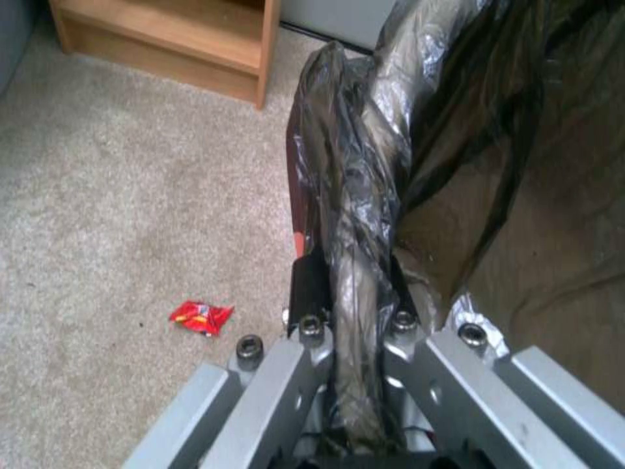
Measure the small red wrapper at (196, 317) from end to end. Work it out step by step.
Actual size ≈ 7.1 cm
Endpoints: (171, 313), (225, 322)
Size in the image = √((225 − 171)² + (322 − 313)²) = 55 px
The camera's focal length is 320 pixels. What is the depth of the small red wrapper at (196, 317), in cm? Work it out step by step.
Distance = focal length × actual size ÷ size in the image = 320 × 7.1 ÷ 55 = 41.3 cm
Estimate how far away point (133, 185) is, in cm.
52.3
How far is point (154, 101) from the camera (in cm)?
63.2
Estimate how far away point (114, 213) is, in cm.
49.0
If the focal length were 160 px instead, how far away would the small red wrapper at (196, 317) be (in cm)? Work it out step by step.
Distance = focal length × actual size ÷ size in the image = 160 × 7.1 ÷ 55 = 20.7 cm
